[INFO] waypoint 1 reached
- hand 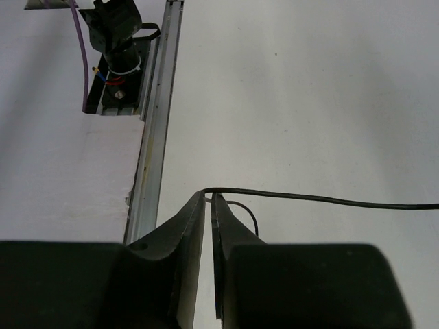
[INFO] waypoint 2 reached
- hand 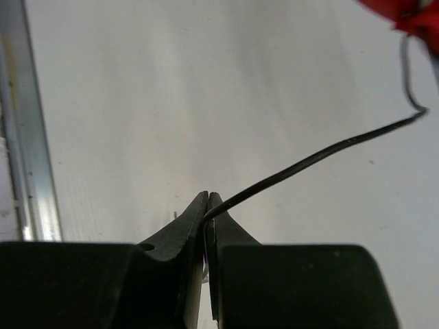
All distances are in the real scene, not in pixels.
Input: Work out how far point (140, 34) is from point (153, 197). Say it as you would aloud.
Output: Nine inches.
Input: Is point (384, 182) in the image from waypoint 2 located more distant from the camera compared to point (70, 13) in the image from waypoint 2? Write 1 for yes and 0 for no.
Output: 1
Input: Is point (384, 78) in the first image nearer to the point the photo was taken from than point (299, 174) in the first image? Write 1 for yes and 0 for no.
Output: 0
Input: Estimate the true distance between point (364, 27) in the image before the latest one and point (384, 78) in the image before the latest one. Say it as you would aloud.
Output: Six inches.
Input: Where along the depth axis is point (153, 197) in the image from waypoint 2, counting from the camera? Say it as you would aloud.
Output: Fourteen inches.
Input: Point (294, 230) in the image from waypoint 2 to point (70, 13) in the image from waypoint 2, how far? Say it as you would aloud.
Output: Seventeen inches.
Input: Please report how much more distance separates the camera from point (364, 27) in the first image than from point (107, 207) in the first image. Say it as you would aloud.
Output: Seven inches.
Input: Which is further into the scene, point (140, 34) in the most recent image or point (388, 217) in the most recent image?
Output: Point (388, 217) in the most recent image.
